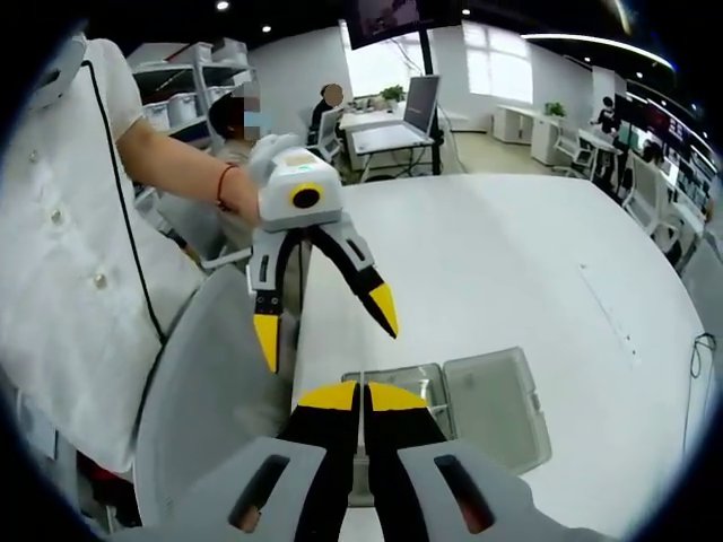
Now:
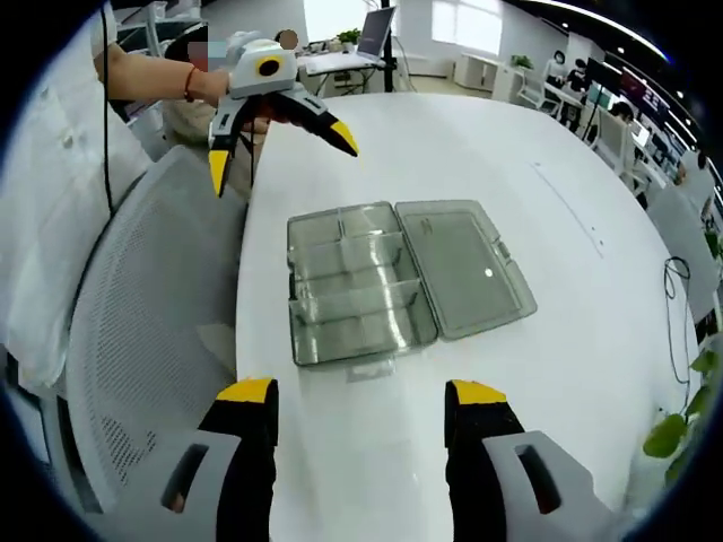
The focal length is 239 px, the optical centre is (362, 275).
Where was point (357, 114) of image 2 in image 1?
[405, 208]
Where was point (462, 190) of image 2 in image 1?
[509, 321]
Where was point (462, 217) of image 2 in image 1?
[505, 367]
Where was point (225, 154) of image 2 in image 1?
[274, 319]
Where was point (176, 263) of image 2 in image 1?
[232, 393]
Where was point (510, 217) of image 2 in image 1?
[550, 348]
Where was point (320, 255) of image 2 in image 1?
hidden
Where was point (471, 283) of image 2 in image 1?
[502, 435]
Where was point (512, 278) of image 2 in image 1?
[537, 429]
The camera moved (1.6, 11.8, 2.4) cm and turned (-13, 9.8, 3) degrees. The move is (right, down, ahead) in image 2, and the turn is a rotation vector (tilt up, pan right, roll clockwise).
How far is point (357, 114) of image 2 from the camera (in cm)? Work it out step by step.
Same point in image 1: (405, 208)
Lens distortion: too large to triangulate
Depth by eye ≈ 51.5 cm
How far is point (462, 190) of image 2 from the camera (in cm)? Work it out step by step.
Same point in image 1: (509, 321)
Lens distortion: too large to triangulate
Depth by eye ≈ 33.6 cm
